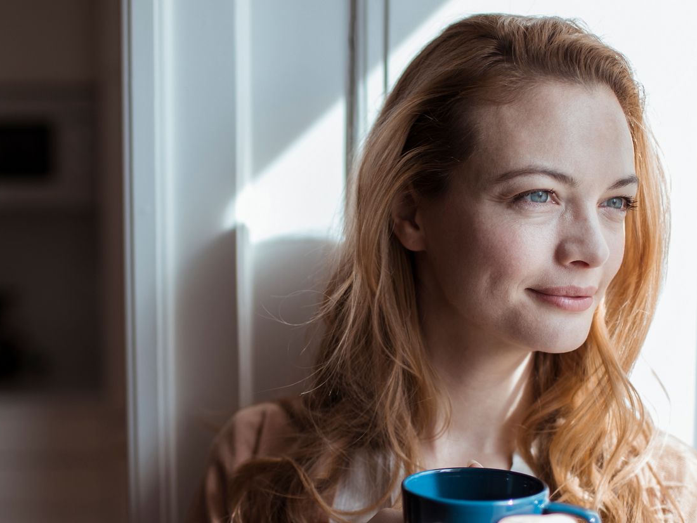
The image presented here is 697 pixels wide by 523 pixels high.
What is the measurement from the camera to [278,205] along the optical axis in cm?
102

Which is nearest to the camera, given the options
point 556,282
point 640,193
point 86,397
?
point 556,282

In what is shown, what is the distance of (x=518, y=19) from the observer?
34.0 inches

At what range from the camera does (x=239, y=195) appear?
0.99 meters

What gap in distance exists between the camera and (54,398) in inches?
107

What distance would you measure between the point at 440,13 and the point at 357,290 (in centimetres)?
41

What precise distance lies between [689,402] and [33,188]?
249 centimetres

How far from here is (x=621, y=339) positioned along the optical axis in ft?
3.10

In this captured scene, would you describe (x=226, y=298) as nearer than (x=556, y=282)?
No

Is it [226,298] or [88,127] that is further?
[88,127]

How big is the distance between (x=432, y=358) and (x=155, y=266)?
1.21ft

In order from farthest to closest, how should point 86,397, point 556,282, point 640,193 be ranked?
point 86,397, point 640,193, point 556,282

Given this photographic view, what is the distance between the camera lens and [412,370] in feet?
2.86

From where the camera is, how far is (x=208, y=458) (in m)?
0.92

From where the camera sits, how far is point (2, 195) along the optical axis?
2.83 meters

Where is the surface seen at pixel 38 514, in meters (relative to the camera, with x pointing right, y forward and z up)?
(-1.13, 2.75, -0.92)

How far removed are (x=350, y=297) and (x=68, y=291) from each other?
267 cm

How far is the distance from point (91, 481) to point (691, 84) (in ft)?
8.05

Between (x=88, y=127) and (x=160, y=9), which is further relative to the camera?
(x=88, y=127)

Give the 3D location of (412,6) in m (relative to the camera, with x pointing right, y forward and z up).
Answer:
(0.08, 1.02, 0.34)

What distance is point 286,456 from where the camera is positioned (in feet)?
2.86

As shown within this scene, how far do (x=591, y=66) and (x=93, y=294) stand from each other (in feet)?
9.24

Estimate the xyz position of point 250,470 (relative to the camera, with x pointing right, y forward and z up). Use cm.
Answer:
(-11, 88, -24)
